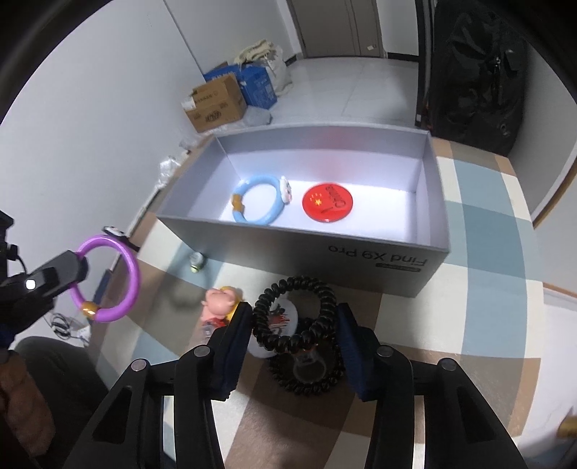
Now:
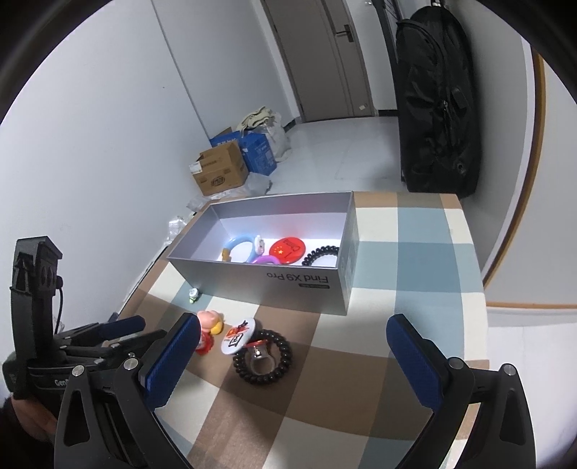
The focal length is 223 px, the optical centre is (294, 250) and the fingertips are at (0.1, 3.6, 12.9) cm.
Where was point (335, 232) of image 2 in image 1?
[397, 182]
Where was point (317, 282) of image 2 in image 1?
[407, 264]
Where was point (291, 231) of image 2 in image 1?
[330, 174]
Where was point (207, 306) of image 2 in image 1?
[217, 278]
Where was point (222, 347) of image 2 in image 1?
[249, 345]
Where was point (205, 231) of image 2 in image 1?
[208, 171]
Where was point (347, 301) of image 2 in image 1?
[423, 283]
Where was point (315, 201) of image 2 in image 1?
[367, 137]
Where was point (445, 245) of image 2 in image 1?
[508, 218]
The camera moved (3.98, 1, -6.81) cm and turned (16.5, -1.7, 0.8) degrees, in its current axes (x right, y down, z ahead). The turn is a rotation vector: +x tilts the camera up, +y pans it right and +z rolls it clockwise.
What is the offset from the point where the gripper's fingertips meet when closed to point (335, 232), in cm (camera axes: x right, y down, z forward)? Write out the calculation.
Same point in image 1: (397, 182)
Lens distortion: too large to triangulate
Depth by eye ≈ 24.2 cm
Right of the camera = (x - centre x) · depth / focal length = (335 - 294) · 24.2 / 223 = 4.4 cm
Down from the camera = (y - centre y) · depth / focal length = (232 - 250) · 24.2 / 223 = -2.0 cm
From the fingertips = (right, down, depth) - fingertips = (4.4, -2.0, 24.2) - (0.1, 3.6, 12.9) = (4.3, -5.6, 11.3) cm
Would the fingertips close on that exact spot? no
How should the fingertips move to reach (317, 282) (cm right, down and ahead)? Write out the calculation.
Same point in image 1: (407, 264)
Lens distortion: small
With the camera's turn undone = (407, 264) rotated by (-16.5, 1.7, -0.8) degrees = (424, 331)
Shift in x = 424 - 317 = 107 px
Pixels from centre = 424 - 294 = 130 px
Depth = (focal length · move right - pixels from centre · move ahead) / shift = (223 · 3.98 - 130 · (-6.81)) / 107 = (887.54 - (-885.3)) / 107 = 1772.84 / 107 = 16.6 cm
Right of the camera = (x - centre x) · depth / focal length = (317 - 294) · 16.6 / 223 = 1.7 cm
Down from the camera = (y - centre y) · depth / focal length = (282 - 250) · 16.6 / 223 = 2.4 cm
From the fingertips = (right, down, depth) - fingertips = (1.7, 2.4, 16.6) - (0.1, 3.6, 12.9) = (1.6, -1.2, 3.7) cm
Would the fingertips close on that exact spot? no
